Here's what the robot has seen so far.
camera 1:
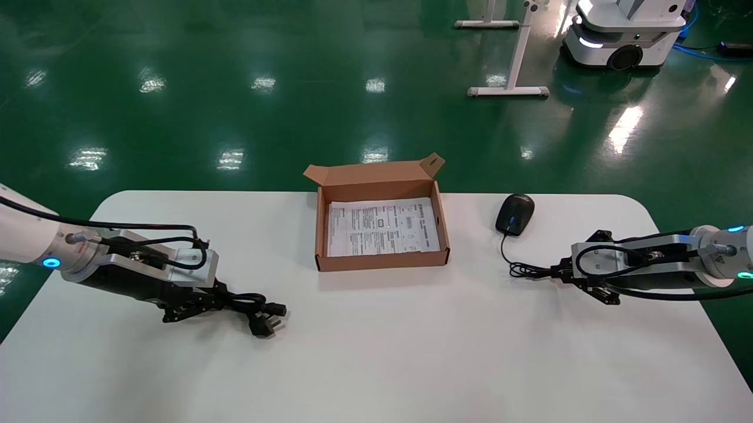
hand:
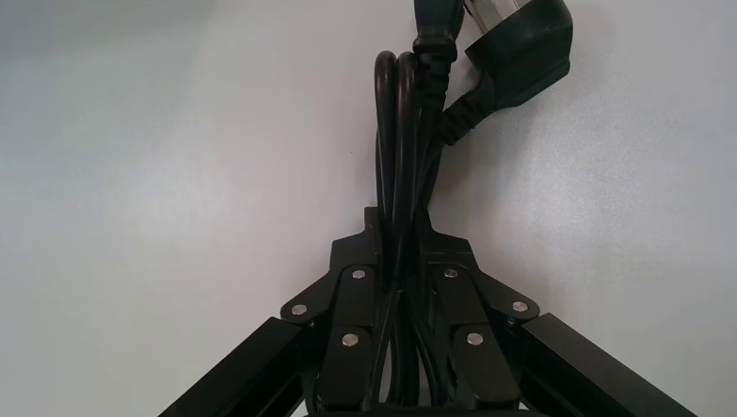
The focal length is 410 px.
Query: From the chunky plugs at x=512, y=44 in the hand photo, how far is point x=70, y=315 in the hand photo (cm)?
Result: It's about 23.1cm.
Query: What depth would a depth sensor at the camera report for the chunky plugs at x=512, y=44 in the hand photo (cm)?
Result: I'd say 13.5cm.
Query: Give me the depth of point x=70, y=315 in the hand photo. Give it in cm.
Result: Roughly 20.0cm.
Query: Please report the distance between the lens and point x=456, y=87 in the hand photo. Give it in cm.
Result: 16.5cm, roughly.
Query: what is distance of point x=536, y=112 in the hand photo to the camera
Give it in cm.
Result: 16.1cm or so.
